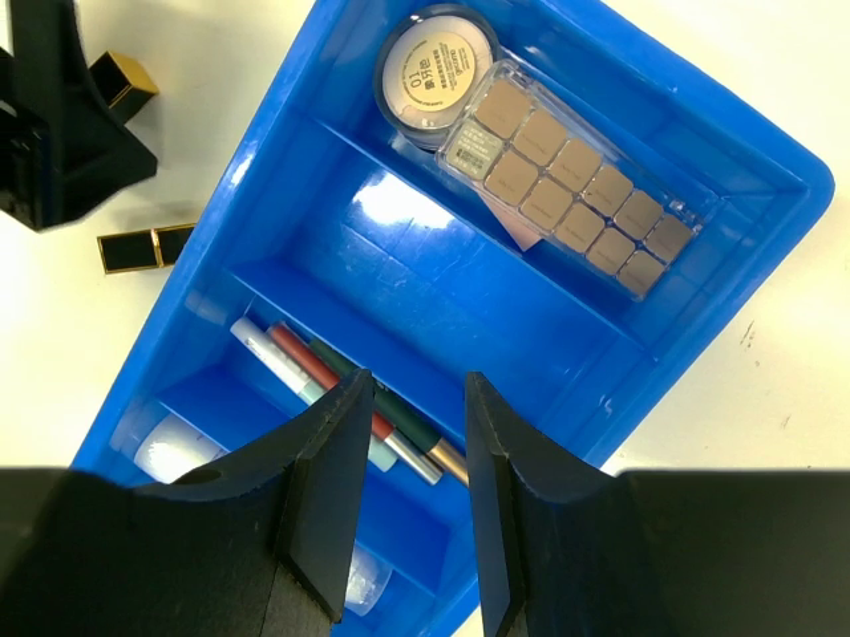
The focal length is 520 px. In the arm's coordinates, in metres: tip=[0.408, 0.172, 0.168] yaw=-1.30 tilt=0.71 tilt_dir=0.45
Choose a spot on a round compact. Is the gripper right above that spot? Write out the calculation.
Round compact: pixel (438, 53)
Spot straight below the gripper: (468, 305)
Offset right in the image ≈ -0.011 m
Offset up in the image ≈ 0.121 m
Image right, in the arm's axes = (cos(yaw), sin(yaw)) = (cos(-1.30), sin(-1.30)) = (0.267, -0.964)
Image up, in the arm's axes = (-sin(yaw), cos(yaw)) = (0.964, 0.267)
Move = offset right · image right + offset up · image up = -0.011 · (0.267, -0.964) + 0.121 · (0.964, 0.267) = (0.114, 0.043) m
New position = tip + move = (0.408, 0.172) + (0.114, 0.043) = (0.522, 0.215) m
Distance to move = √(0.114² + 0.043²) = 0.122 m
Lined up (within 0.02 m)? 0.122 ≥ 0.02, so no
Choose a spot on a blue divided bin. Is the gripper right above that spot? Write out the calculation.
Blue divided bin: pixel (335, 231)
Spot straight below the gripper: (468, 305)
Offset right in the image ≈ -0.075 m
Offset up in the image ≈ 0.041 m
Image right, in the arm's axes = (cos(yaw), sin(yaw)) = (cos(-1.30), sin(-1.30)) = (0.267, -0.964)
Image up, in the arm's axes = (-sin(yaw), cos(yaw)) = (0.964, 0.267)
Move = offset right · image right + offset up · image up = -0.075 · (0.267, -0.964) + 0.041 · (0.964, 0.267) = (0.019, 0.083) m
New position = tip + move = (0.408, 0.172) + (0.019, 0.083) = (0.427, 0.255) m
Distance to move = √(0.019² + 0.083²) = 0.085 m
Lined up (within 0.02 m)? 0.085 ≥ 0.02, so no
